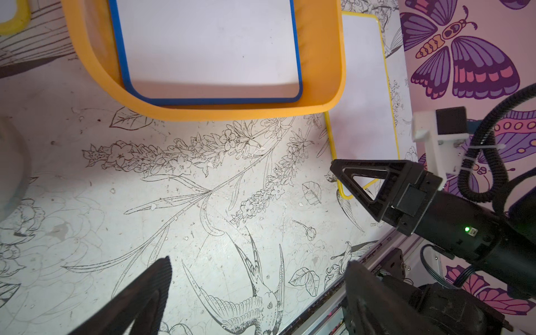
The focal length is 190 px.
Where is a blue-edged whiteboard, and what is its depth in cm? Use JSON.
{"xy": [207, 51], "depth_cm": 20.8}
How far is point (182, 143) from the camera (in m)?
0.20
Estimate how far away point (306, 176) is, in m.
0.29
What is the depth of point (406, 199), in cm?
19.8
